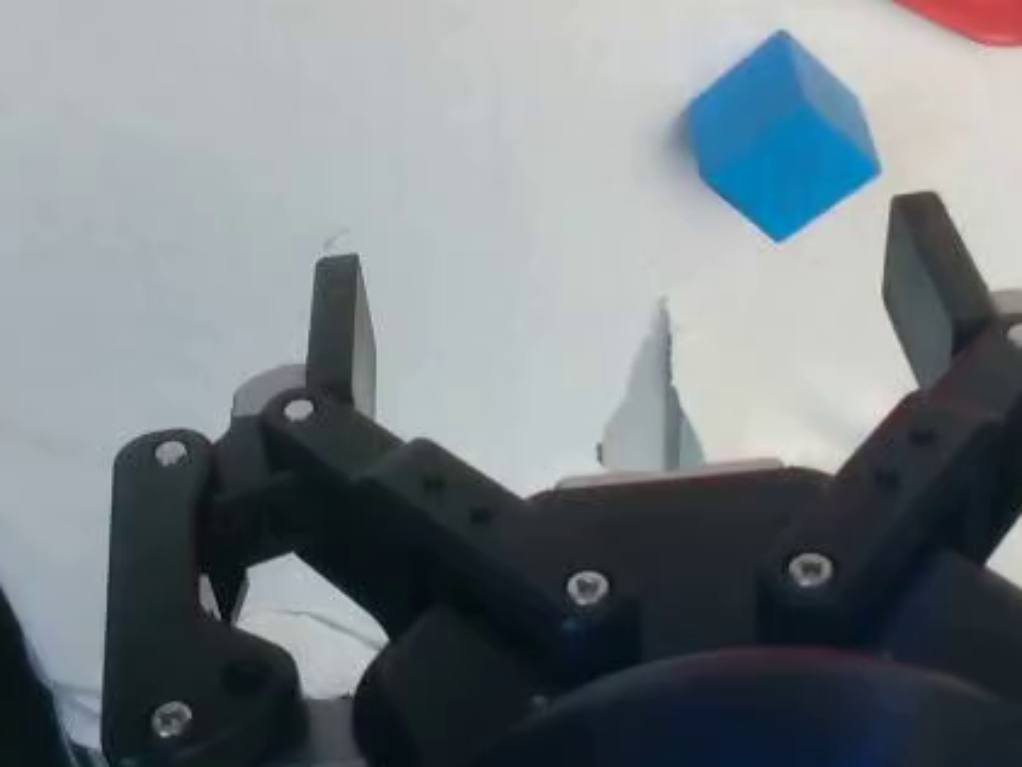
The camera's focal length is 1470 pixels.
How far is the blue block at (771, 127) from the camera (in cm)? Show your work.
Actual size ≈ 6.8 cm
Opposite edges: (726, 72), (833, 204)
Apparent size = √((833 - 726)² + (204 - 72)²) = 170 px
Distance from the camera = focal length × actual size / apparent size = 1470 × 6.8 / 170 = 58.8 cm
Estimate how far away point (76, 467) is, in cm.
77.4
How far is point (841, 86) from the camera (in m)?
0.589
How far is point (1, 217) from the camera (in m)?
0.654
